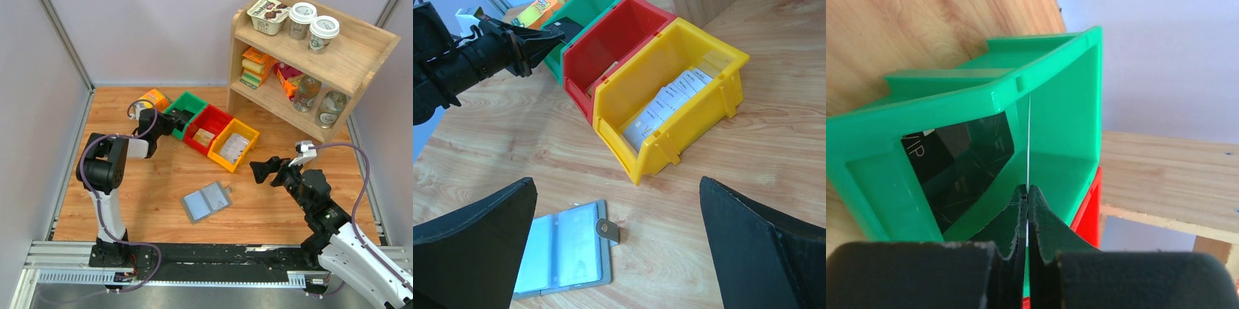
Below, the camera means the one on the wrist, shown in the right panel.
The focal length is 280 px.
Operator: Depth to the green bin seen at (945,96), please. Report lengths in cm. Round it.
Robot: I'd say 9 cm.
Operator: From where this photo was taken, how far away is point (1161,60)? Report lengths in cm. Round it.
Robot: It's about 39 cm away.
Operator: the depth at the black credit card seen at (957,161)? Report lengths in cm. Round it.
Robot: That's 19 cm.
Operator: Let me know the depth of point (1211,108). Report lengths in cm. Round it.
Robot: I'd estimate 43 cm.
